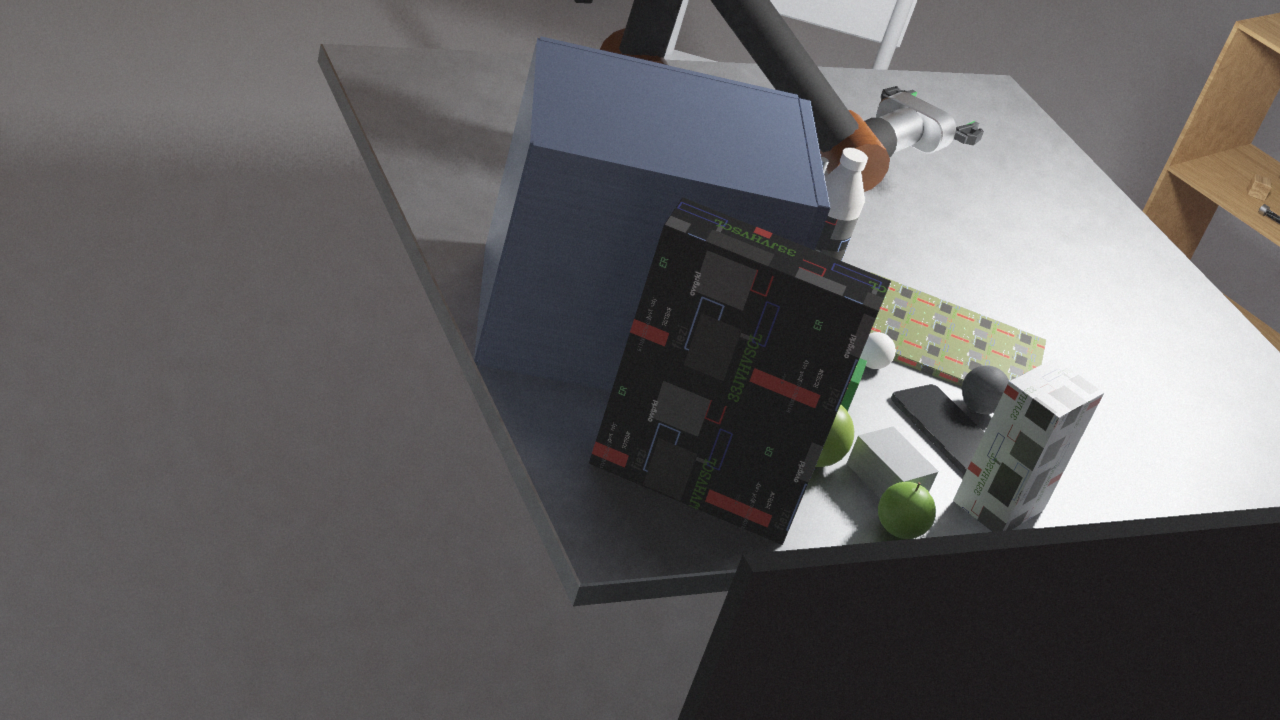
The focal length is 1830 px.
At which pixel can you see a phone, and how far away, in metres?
(941, 422), 2.072 metres

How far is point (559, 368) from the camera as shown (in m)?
1.954

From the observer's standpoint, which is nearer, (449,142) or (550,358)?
(550,358)

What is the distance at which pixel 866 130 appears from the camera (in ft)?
7.462

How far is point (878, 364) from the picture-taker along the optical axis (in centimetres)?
211.7

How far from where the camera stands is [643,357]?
5.830 feet

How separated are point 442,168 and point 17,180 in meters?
1.355

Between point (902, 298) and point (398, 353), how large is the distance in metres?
1.168

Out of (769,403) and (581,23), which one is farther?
(581,23)

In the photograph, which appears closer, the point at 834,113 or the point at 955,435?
the point at 955,435

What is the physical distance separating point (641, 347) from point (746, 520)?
0.214 meters

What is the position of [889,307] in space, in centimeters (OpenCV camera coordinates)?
(30.6, -6.4, 223.9)

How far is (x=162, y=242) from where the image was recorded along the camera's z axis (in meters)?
3.243

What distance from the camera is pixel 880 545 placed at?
4.802ft

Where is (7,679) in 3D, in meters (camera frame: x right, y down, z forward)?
(-0.828, 0.418, 2.393)

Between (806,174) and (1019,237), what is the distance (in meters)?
0.693

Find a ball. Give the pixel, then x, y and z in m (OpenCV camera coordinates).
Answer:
(878,351), at (0.275, -0.010, 2.110)

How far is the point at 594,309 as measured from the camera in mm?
1909

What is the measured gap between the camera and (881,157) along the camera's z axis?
2.267 meters
